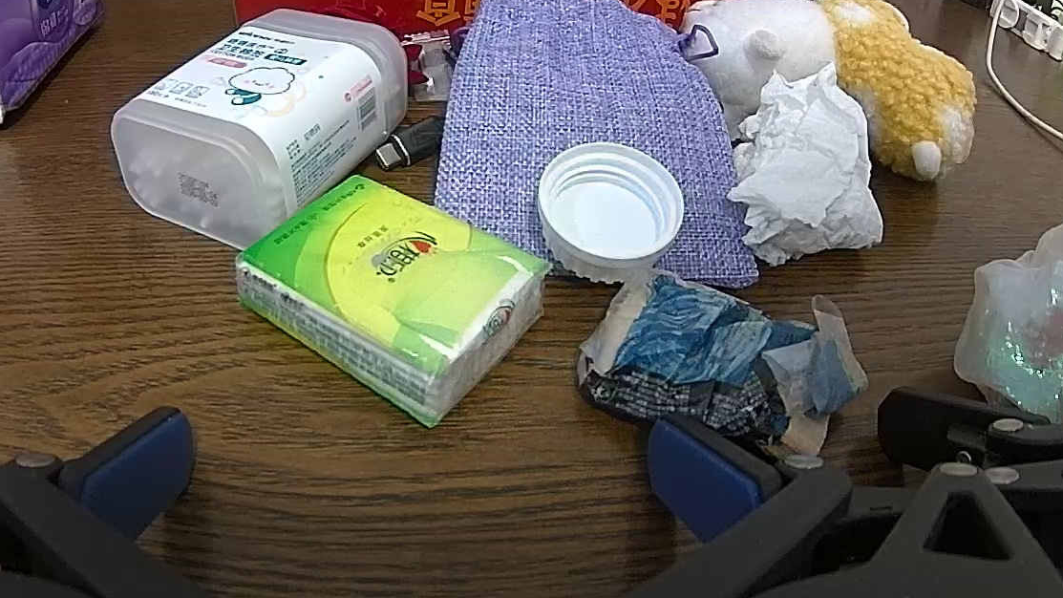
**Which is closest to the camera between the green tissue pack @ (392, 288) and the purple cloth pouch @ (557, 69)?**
the green tissue pack

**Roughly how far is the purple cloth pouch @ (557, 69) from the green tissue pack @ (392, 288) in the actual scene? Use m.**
~0.121 m

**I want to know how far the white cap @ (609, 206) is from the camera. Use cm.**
~19.1 cm

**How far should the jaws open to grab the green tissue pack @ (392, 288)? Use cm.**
~6.5 cm

